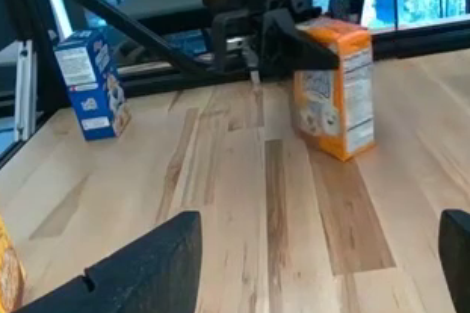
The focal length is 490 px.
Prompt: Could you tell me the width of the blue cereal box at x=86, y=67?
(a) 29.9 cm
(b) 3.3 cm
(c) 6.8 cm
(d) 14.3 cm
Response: c

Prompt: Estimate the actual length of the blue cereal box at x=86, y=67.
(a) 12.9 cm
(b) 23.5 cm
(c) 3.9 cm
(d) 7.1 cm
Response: a

